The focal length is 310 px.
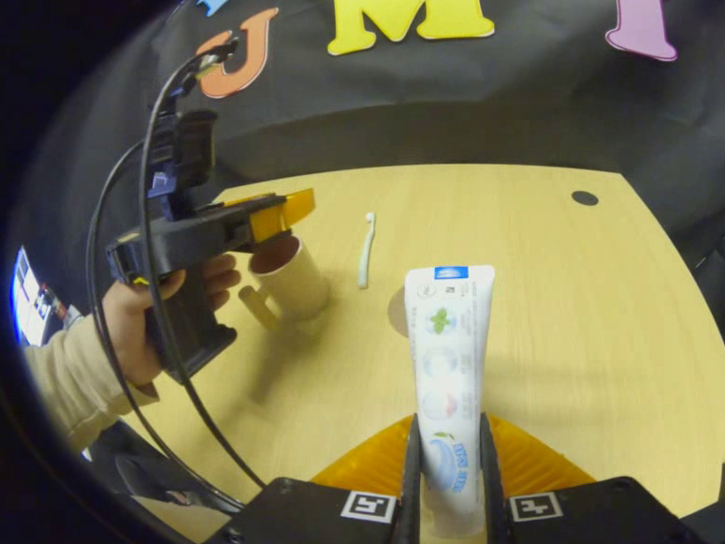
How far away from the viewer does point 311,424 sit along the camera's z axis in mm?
295

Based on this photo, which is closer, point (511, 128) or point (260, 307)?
point (260, 307)

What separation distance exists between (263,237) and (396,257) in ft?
0.75

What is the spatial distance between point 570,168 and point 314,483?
0.73 meters

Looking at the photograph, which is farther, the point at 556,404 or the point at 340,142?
the point at 340,142

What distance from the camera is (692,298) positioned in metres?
0.23

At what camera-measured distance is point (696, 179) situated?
328 millimetres

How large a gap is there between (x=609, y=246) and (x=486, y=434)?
0.42 meters

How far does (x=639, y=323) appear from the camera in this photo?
0.25m

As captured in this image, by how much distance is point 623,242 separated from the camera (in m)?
0.34

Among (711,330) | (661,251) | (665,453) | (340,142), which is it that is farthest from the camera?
(340,142)

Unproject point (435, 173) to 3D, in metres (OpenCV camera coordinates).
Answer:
(0.144, -0.241, 0.601)

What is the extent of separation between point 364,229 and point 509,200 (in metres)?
0.26

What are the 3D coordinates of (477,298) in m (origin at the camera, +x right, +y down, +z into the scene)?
(0.047, 0.012, 0.115)

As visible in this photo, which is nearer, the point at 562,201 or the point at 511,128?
the point at 562,201

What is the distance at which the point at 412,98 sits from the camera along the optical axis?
1.759ft

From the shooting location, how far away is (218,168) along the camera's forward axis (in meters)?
0.88

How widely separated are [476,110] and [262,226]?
508 mm

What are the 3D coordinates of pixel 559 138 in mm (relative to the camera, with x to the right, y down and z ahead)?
(380, -332, 469)

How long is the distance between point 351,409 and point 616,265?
0.42 m

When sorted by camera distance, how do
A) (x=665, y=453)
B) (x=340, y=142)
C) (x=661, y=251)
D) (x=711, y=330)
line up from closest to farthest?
(x=665, y=453) → (x=711, y=330) → (x=661, y=251) → (x=340, y=142)

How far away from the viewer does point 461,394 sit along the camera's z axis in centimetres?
10.9

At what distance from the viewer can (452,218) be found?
47.4 centimetres
